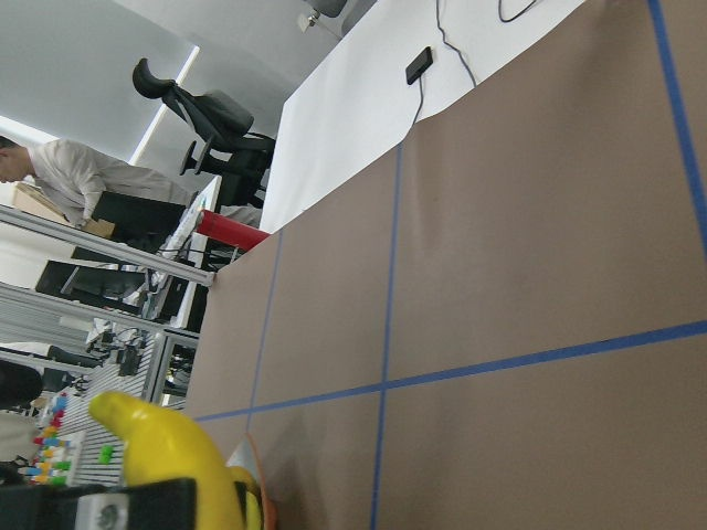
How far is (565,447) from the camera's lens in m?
0.421

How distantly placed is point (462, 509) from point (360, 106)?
84.9 centimetres

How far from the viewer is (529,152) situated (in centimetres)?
55.1

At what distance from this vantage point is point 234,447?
82.3 centimetres

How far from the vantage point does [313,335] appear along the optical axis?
0.760 metres

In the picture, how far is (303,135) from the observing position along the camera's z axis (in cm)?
127.6

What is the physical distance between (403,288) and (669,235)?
0.302 m

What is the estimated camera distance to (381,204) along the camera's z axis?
0.731 meters

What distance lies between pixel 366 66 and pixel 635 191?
823 millimetres

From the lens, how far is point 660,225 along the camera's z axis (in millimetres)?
420

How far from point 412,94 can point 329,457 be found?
2.193 ft

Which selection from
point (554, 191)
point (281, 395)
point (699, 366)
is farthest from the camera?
point (281, 395)

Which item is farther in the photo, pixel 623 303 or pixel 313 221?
pixel 313 221

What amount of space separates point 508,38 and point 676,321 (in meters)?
0.584

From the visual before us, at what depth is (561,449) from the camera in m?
0.423

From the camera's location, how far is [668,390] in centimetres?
37.7

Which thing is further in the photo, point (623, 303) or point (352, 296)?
point (352, 296)

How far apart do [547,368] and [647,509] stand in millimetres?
130

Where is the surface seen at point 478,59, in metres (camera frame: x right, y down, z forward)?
(0.209, -0.342, 0.852)

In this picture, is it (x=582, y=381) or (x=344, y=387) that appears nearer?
(x=582, y=381)

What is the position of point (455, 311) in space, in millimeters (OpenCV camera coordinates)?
(112, 54, 560)

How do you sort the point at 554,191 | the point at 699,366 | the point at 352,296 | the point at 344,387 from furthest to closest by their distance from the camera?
the point at 352,296 > the point at 344,387 > the point at 554,191 > the point at 699,366

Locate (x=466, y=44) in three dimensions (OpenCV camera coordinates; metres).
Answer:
(0.197, -0.382, 0.890)
